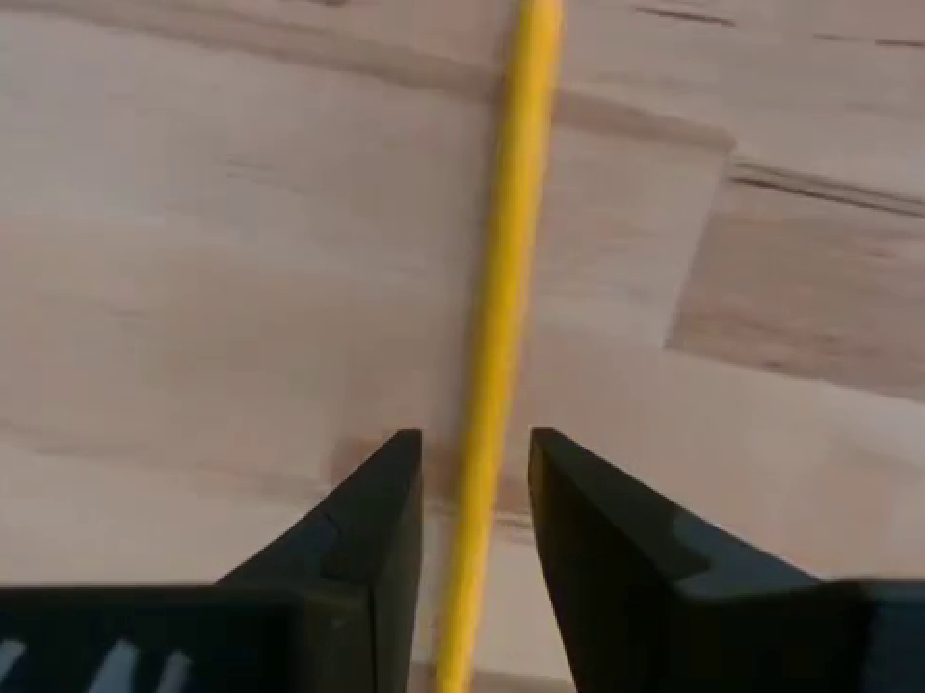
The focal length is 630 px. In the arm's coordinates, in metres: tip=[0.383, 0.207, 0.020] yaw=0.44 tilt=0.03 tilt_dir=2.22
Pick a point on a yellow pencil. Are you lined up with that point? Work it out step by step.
Yellow pencil: at (500, 330)
Where the gripper would land: (475, 403)
Error right in the picture: about 0.005 m
Error up in the picture: about 0.015 m
Picture right, in the arm's axes = (cos(yaw), sin(yaw)) = (cos(0.44), sin(0.44)) = (0.905, 0.426)
Picture up, in the arm's axes = (-sin(yaw), cos(yaw)) = (-0.426, 0.905)
Move = error right * picture right + error up * picture up = 0.005 * (0.905, 0.426) + 0.015 * (-0.426, 0.905) = (-0.002, 0.016) m
New position = tip + move = (0.383, 0.207) + (-0.002, 0.016) = (0.381, 0.223) m
Length of the move = sqrt((-0.002)^2 + 0.016^2) = 0.016 m
Lined up (within 0.02 m)? 0.016 < 0.02, so yes
